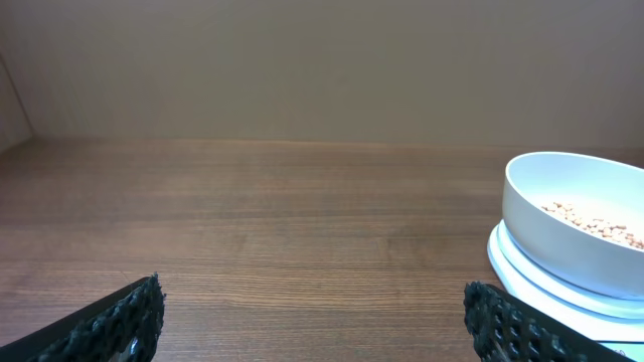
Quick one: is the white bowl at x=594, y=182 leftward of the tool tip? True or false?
false
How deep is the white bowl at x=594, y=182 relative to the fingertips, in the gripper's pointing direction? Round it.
Estimated 0.24m.
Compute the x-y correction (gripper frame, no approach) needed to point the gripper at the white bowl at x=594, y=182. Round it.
Move 0.29m to the right and 0.08m down.
